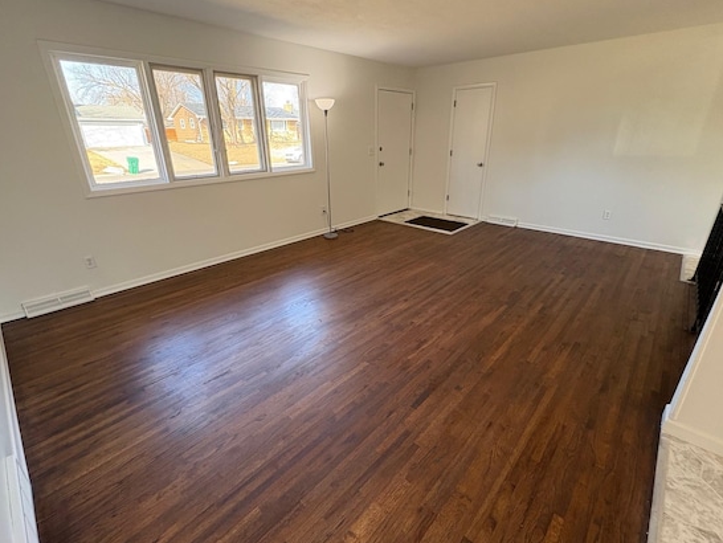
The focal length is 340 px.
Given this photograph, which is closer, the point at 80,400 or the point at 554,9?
the point at 80,400

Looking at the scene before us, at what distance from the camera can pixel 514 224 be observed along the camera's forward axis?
5.44m

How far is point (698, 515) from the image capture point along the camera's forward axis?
1.31 m

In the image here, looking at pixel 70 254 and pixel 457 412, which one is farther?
pixel 70 254

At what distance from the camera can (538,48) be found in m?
4.41

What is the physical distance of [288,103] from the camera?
4.33 m

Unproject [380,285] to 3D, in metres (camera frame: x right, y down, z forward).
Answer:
(0.20, 0.14, 3.50)

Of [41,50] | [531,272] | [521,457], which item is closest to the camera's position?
[521,457]

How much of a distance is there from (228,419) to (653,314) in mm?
3422

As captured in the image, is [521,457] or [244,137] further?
[244,137]

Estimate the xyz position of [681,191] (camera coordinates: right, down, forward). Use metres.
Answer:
(3.82, -0.96, 4.05)

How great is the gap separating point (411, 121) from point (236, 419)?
18.4 ft

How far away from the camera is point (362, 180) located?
550 cm

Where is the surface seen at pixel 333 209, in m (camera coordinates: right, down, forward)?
(-0.43, -0.94, 5.21)

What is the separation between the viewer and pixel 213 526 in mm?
1411

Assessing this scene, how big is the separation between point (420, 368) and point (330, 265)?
201 cm

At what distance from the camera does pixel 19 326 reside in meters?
2.83

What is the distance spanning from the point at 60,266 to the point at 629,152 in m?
6.30

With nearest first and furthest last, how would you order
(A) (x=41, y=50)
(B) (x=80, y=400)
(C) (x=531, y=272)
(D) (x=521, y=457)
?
(D) (x=521, y=457), (B) (x=80, y=400), (A) (x=41, y=50), (C) (x=531, y=272)

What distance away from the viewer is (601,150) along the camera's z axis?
4425mm

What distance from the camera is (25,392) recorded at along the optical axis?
7.00 feet

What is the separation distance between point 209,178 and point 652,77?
517 centimetres

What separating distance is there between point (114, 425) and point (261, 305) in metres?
1.42
